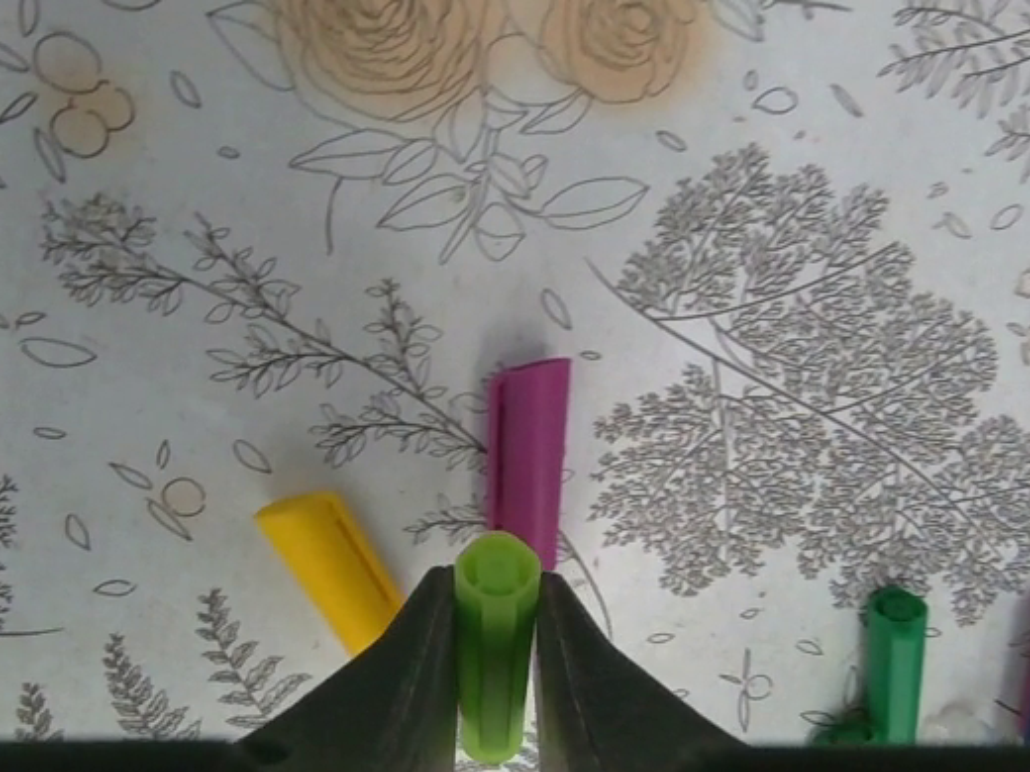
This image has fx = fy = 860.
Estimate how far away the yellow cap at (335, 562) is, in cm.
15.9
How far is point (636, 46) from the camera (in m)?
0.15
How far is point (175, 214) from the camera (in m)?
0.14
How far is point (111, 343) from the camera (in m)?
0.14
